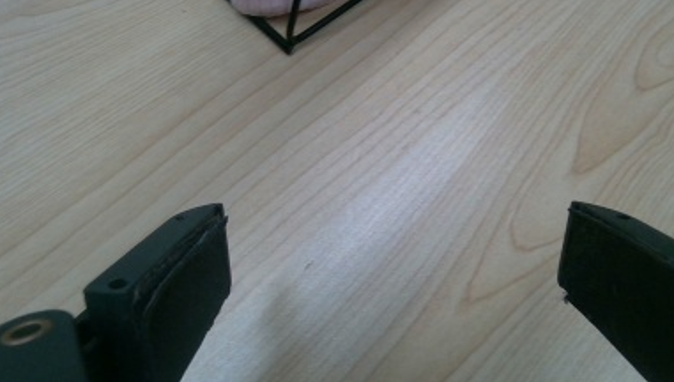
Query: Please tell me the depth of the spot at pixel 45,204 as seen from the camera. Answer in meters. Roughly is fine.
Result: 0.15
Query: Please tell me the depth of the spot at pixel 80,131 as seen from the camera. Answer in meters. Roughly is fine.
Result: 0.17
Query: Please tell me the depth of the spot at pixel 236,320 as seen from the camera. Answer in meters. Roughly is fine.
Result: 0.13
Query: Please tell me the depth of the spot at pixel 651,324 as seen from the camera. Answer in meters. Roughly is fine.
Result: 0.07
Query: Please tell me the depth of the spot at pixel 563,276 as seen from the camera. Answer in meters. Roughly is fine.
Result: 0.09
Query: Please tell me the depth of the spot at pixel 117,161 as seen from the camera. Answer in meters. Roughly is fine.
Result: 0.16
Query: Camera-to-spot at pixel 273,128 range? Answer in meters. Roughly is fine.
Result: 0.16
